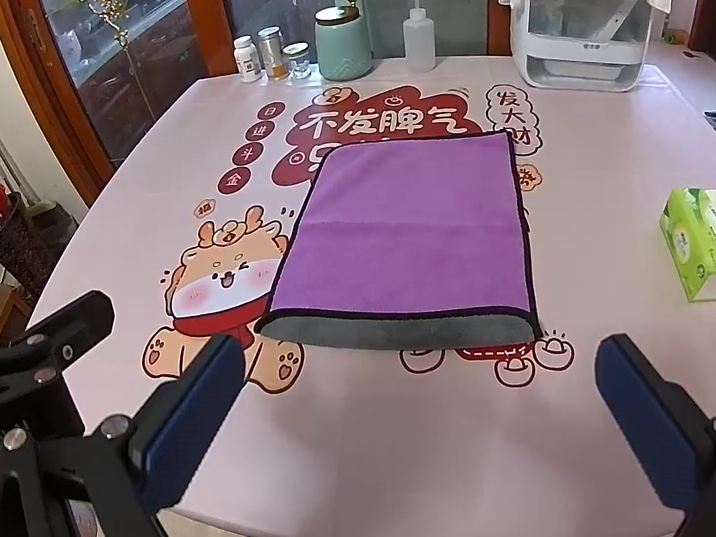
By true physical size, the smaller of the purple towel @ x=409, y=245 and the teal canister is the teal canister.
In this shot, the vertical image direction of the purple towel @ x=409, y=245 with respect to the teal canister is down.
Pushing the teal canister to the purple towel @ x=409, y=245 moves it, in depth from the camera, closer
